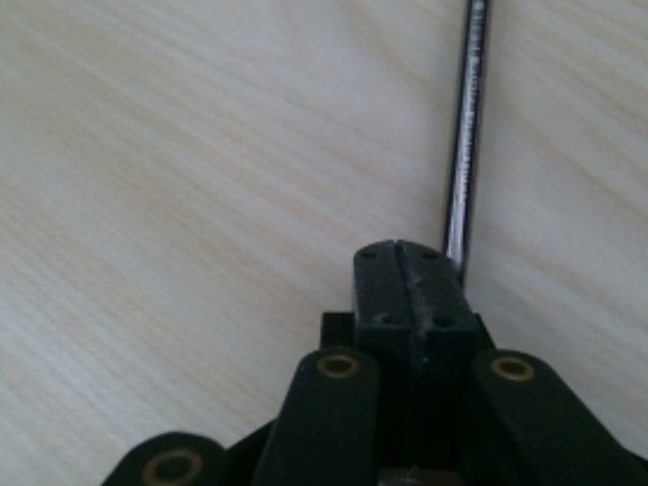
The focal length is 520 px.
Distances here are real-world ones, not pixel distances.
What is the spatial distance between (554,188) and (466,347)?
0.067 meters

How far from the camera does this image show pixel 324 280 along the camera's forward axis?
12.1cm

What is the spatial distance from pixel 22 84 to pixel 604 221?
0.501ft

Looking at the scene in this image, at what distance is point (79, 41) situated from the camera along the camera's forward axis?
0.465ft

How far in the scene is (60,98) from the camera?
13.8 centimetres

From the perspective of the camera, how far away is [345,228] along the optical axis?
124 mm

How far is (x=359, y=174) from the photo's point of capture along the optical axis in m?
0.128

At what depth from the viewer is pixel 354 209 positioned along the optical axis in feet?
0.411

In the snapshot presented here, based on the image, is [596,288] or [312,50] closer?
[596,288]

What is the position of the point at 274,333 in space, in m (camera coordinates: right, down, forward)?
(-0.011, 0.021, 0.119)

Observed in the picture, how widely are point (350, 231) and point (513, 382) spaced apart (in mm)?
64

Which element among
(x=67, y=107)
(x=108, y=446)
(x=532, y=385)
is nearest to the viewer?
(x=532, y=385)

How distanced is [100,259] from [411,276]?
7.9 centimetres

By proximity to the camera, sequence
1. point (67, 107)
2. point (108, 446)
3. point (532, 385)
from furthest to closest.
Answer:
1. point (67, 107)
2. point (108, 446)
3. point (532, 385)

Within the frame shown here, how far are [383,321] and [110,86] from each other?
10.4cm

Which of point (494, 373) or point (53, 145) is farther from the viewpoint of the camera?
point (53, 145)

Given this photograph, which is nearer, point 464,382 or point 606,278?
point 464,382

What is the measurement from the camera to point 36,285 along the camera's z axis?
125 mm

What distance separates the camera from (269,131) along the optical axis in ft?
0.433

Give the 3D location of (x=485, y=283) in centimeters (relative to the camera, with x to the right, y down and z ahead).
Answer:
(3.8, 0.9, 11.9)

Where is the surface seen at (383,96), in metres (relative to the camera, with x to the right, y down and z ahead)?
(0.015, -0.038, 0.133)

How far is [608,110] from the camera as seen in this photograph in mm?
128

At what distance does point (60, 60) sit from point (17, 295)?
0.064m
